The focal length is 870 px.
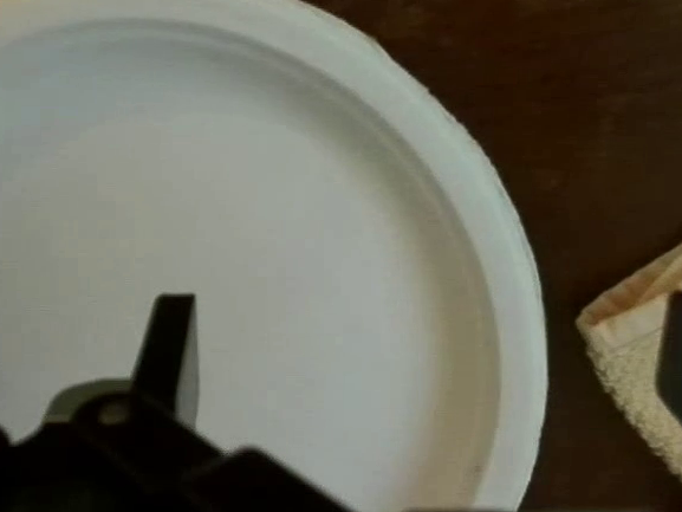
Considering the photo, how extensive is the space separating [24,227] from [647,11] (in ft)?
0.713

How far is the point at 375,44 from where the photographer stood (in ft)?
0.850

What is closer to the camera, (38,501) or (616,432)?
(38,501)

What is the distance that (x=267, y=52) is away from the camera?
259 mm

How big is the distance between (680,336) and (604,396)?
145 millimetres

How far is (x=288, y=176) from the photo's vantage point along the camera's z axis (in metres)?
0.284

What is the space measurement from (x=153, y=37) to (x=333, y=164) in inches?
2.76

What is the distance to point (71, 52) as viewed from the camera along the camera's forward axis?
0.895 feet

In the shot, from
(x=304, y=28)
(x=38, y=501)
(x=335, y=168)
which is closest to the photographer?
(x=38, y=501)

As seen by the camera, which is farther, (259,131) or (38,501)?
(259,131)

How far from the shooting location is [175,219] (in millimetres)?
294

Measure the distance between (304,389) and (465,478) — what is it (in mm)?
61

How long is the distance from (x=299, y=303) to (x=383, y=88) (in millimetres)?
82

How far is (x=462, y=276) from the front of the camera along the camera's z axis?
28.0 centimetres

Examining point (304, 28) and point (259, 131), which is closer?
point (304, 28)

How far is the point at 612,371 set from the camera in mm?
279

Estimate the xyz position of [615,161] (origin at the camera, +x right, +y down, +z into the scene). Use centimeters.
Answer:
(8.5, -3.0, 27.6)

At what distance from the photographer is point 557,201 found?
0.926ft

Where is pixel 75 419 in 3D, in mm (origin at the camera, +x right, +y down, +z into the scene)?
(-35, 21, 113)

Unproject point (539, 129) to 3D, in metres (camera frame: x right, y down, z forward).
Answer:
(0.062, -0.040, 0.277)

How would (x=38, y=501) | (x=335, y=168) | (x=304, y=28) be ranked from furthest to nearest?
(x=335, y=168), (x=304, y=28), (x=38, y=501)

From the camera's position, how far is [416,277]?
287 millimetres

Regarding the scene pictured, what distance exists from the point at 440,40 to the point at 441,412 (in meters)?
0.123
